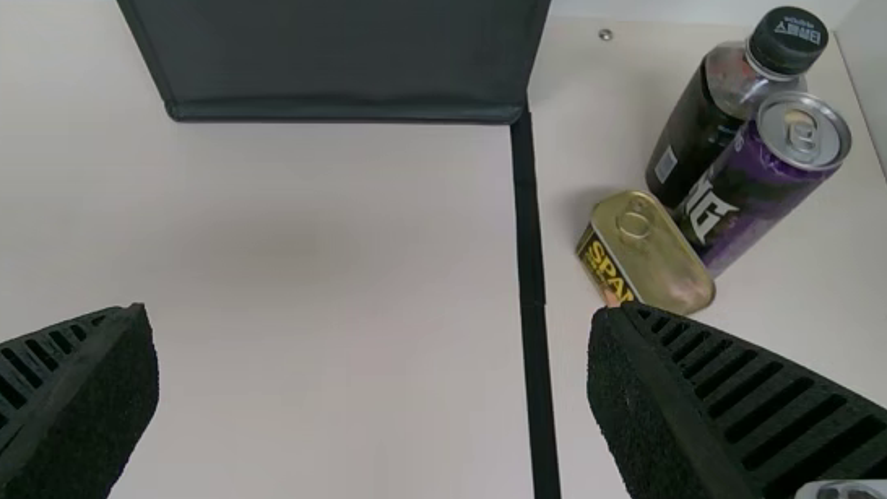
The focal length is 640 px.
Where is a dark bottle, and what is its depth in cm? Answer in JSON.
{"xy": [739, 73], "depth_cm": 40.0}
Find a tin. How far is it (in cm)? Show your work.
Pixel: (636, 256)
Edges: (601, 290), (681, 234)
Size in pixels = sqrt((681 - 601)^2 + (290 - 234)^2) = 98 px
True size ≈ 6.7 cm
Depth = focal length * true size / size in pixels = 640 * 6.7 / 98 = 43.8 cm
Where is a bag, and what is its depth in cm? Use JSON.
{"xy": [289, 5], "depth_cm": 40.6}
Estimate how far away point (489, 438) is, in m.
0.428
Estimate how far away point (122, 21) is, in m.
0.568
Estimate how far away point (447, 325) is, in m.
0.460
